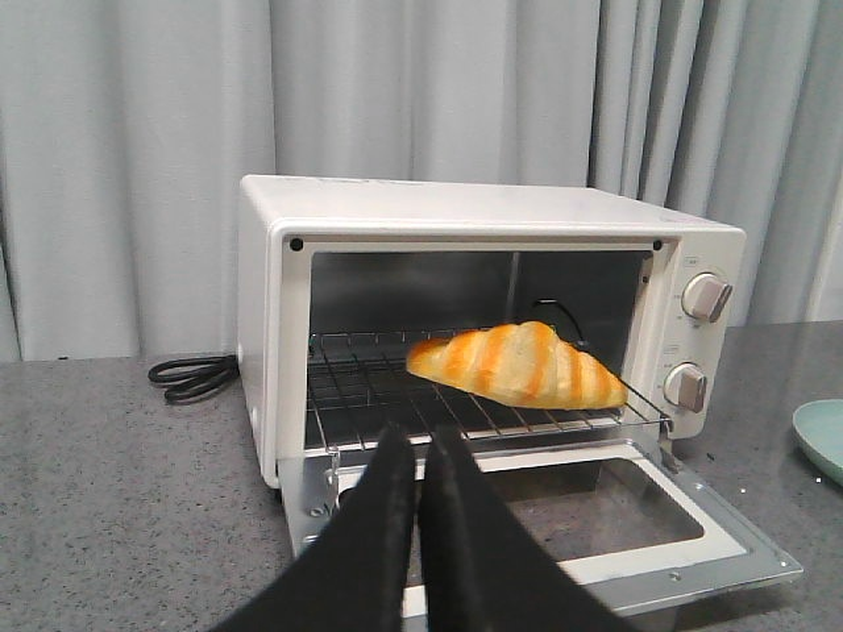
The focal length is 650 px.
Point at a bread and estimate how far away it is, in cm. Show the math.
Pixel: (516, 365)
Endpoints: (407, 360), (603, 367)
Span in the image = √((603 − 407)² + (367 − 360)²) = 196 px
Real span ≈ 14.0 cm
Distance = focal length × real span ÷ span in the image = 650 × 14.0 ÷ 196 = 46.4 cm
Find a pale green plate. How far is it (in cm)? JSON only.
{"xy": [818, 420], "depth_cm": 61.5}
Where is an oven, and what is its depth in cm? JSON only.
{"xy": [361, 269], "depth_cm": 59.7}
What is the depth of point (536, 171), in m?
0.803
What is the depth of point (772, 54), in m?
0.842
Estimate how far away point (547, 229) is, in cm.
43.6
